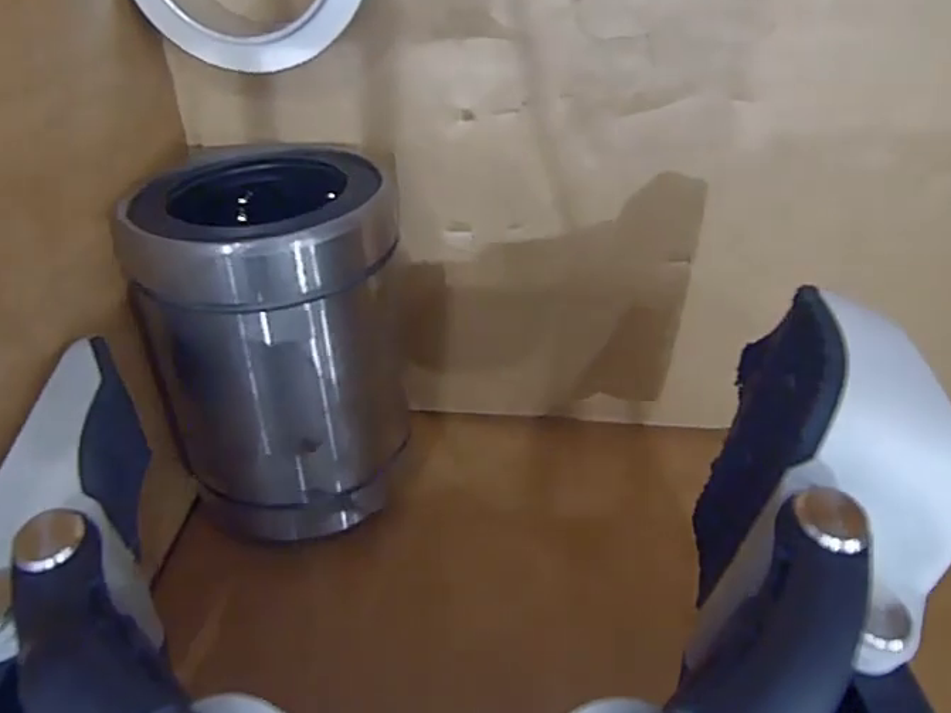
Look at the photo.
Work out how long the cylinder seen at [258, 257] is. I need it in cm. Digits only. 8.1
will need to grip the cylinder seen at [258, 257], how wide is it
I need it in cm. Digits only. 4.5
Find the distance between the cylinder seen at [258, 257] and the camera. I need it in cm. Digits only. 10.9
